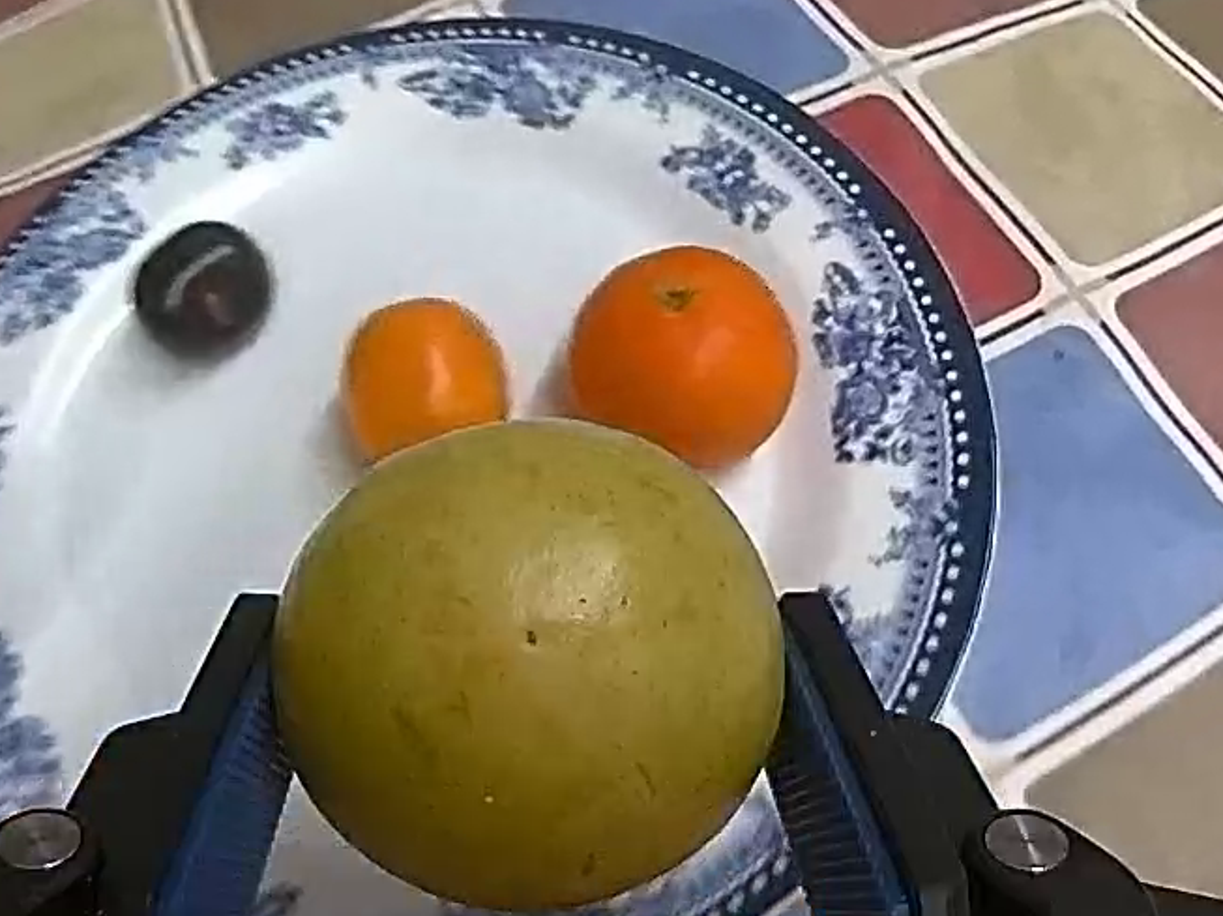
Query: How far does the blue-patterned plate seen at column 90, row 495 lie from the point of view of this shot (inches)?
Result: About 8.7 inches
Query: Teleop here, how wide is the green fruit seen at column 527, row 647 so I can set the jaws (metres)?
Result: About 0.047 metres
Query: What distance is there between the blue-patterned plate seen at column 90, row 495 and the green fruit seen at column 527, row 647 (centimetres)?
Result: About 15.5 centimetres
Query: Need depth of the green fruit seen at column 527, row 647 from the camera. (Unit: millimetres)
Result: About 93 millimetres
